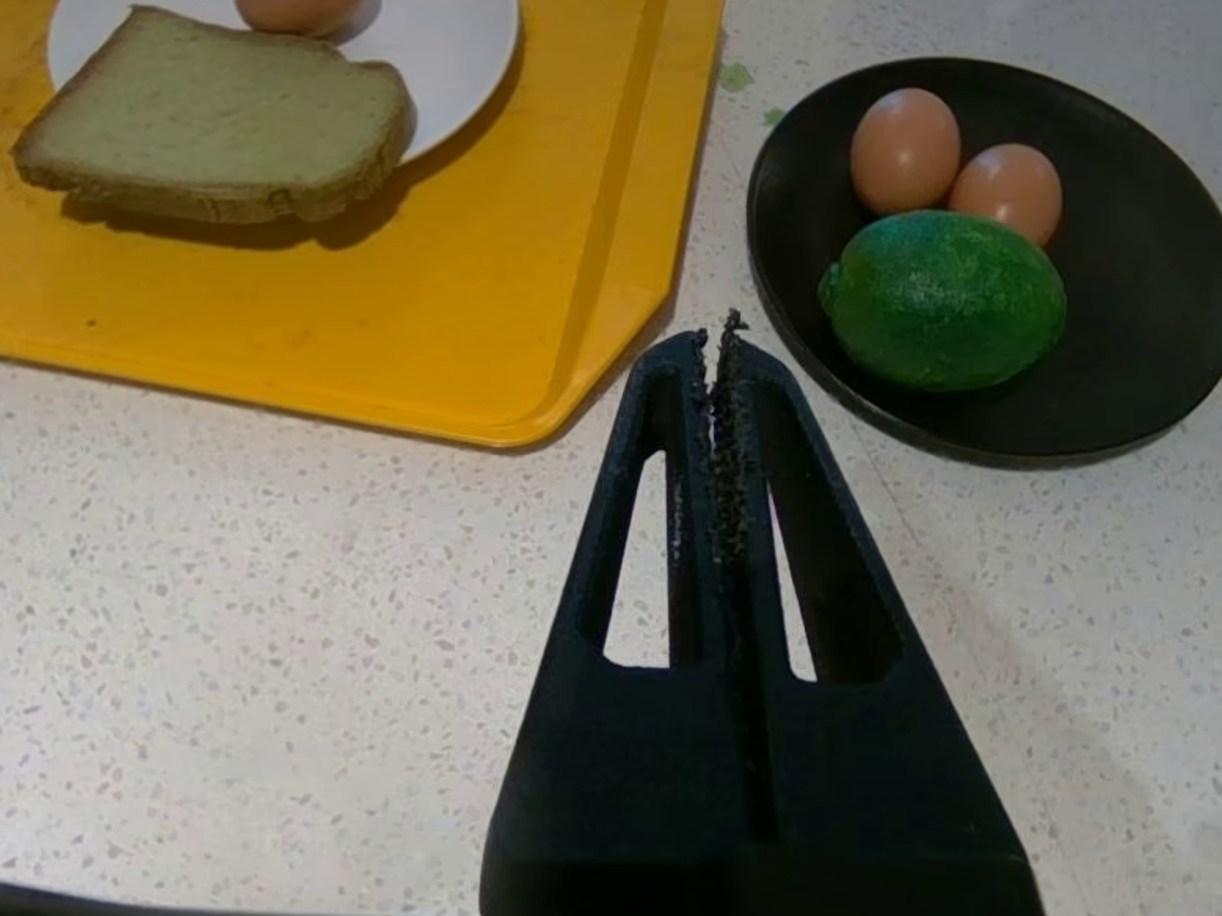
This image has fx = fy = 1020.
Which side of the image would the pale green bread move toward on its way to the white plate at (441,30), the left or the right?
Right.
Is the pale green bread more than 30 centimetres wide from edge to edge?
Nope.
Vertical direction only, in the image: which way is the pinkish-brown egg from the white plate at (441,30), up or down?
Down.
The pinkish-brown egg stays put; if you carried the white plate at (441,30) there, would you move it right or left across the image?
Right.
